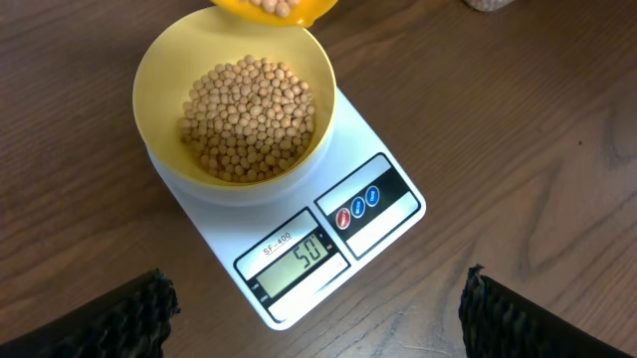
[request] Looking down from my wrist, is the pale yellow bowl at (211, 38) off to my left? Return JSON.
[reply] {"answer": true}
[request] How far should the end effector advance along its axis to be level with the white scale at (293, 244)? Use centimetres. Return JSON.
[reply] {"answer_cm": 12.0}
[request] need to line the fingers up with the white scale, which way, left or right? Return JSON.
[reply] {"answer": "left"}
[request] gripper pushed 30 centimeters where it points... still short of the pale yellow bowl at (211, 38)? Return JSON.
[reply] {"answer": false}
